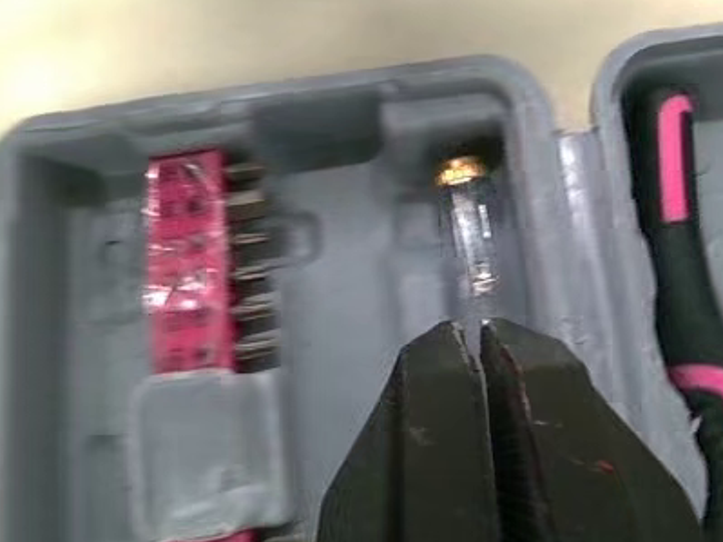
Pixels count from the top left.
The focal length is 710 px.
**For this image, determine the depth of the spot at 60,234. (Unit: centimeters) Return JSON.**
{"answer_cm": 16.3}

**Estimate how far from the lens the spot at 84,162 is. (Unit: centimeters) Return JSON.**
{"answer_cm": 15.9}

**What's the as-the-crow-flies distance from the spot at 84,162 to the spot at 183,421 (centimeters)? Return JSON.**
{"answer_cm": 6.3}

**What's the 3D distance the spot at 667,60 to the spot at 381,316 (centimeters)? Return JSON.**
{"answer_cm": 7.8}

**I'd like the distance from the camera to the spot at 183,421. (Unit: centimeters) Return JSON.**
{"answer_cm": 13.9}

**Give the depth of the spot at 174,401 relative to the camera. (Unit: centimeters) Return JSON.**
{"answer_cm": 13.9}

